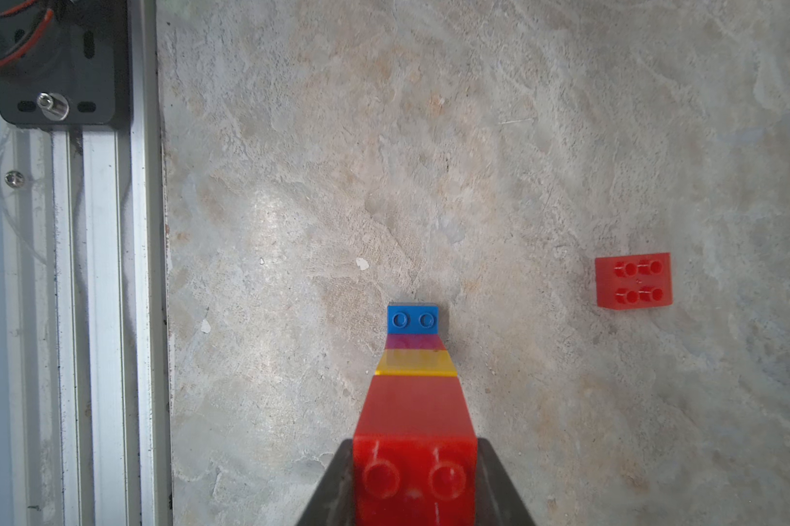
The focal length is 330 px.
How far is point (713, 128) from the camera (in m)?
0.229
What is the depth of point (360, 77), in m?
0.221
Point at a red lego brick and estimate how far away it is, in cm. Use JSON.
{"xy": [635, 278], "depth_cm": 21.0}
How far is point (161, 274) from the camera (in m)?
0.219
